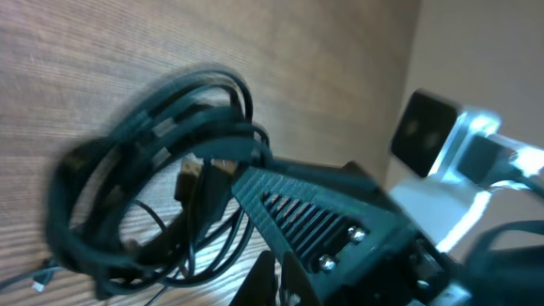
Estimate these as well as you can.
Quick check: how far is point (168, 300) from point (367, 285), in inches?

That's roughly 9.9 in.

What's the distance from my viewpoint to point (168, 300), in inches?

12.7 in from the camera.

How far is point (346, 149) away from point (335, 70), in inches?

I'd say 6.4 in.

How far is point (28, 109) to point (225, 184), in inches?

approx 6.0 in

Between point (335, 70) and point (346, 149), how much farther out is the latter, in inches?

Approximately 3.6 in.

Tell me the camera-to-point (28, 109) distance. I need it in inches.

8.0 in, roughly.

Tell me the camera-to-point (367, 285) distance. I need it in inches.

5.7 in.

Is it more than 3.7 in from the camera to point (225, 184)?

yep

